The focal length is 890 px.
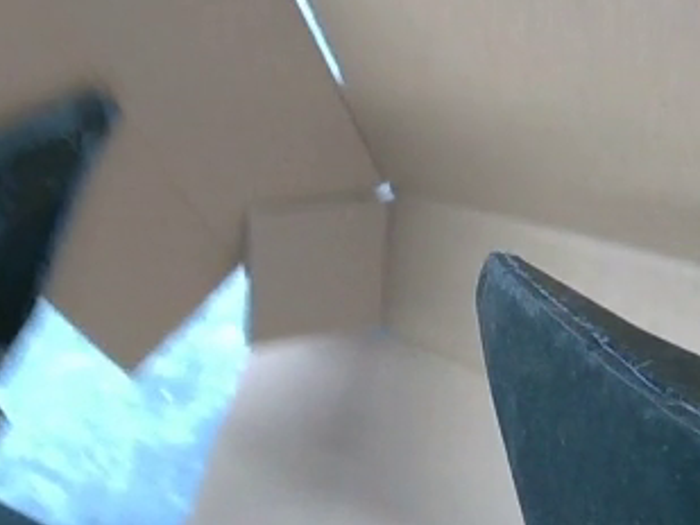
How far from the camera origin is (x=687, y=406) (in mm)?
90

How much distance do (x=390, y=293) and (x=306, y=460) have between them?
77 millimetres

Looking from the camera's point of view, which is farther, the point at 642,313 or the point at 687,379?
the point at 642,313

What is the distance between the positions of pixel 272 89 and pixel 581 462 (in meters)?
0.206

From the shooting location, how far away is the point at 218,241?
32.0 centimetres

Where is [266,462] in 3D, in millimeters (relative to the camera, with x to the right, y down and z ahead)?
(-36, 84, 385)

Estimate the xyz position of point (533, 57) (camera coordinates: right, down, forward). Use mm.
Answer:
(49, -56, 243)

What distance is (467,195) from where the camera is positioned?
33.8 cm

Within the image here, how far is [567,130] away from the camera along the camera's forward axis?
26.8 centimetres

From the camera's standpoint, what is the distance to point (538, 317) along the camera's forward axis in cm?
12.6

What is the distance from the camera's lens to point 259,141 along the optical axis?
0.304 meters

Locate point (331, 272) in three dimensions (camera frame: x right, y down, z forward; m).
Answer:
(-0.008, 0.003, 0.349)

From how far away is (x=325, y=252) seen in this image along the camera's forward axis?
344 millimetres

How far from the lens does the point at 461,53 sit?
0.837 feet

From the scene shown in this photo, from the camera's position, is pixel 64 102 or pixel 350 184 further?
pixel 350 184

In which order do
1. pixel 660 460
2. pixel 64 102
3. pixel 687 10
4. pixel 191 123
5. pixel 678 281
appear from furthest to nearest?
1. pixel 678 281
2. pixel 191 123
3. pixel 64 102
4. pixel 687 10
5. pixel 660 460

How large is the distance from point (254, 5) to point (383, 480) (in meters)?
0.189

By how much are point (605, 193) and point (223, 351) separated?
192mm

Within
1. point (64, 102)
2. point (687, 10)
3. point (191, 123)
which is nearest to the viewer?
point (687, 10)

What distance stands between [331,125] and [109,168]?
87mm

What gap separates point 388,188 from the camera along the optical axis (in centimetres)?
36.4

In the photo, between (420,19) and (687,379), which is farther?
(420,19)

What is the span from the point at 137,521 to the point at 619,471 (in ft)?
1.172
